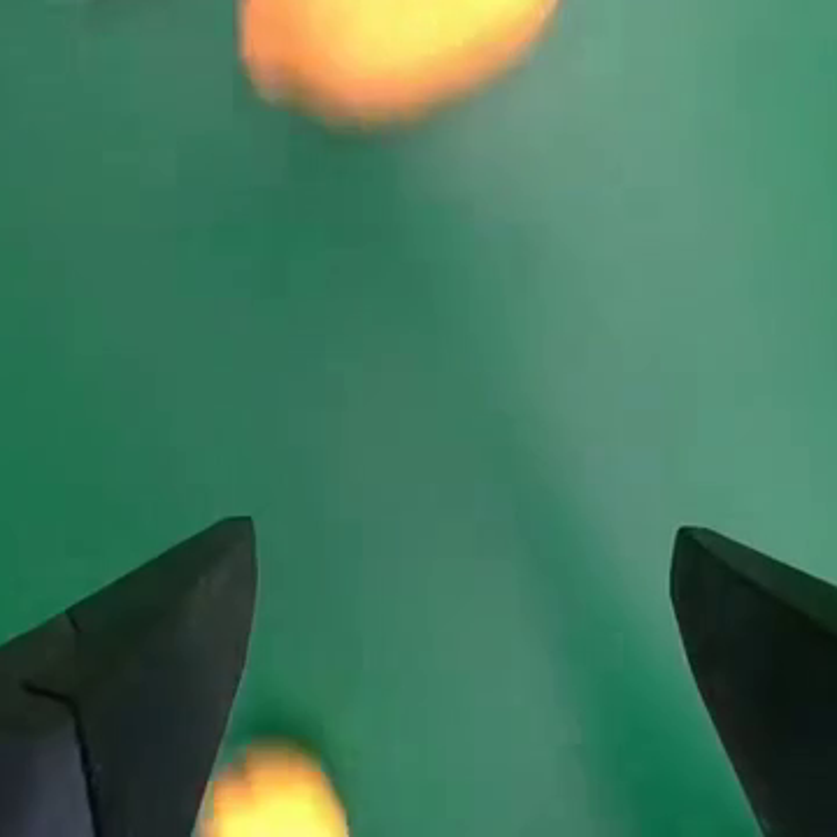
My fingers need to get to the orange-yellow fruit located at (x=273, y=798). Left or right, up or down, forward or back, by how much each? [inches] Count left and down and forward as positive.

(2.1, 6.1, 3.9)

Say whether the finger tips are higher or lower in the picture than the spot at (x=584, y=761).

higher

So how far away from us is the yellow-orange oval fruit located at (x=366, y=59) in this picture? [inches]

6.2

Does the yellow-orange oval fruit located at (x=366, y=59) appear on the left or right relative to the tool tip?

left

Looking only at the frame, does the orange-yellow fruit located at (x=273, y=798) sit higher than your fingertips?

no

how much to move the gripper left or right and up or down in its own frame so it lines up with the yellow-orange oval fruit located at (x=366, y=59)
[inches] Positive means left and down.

(0.7, -2.8)

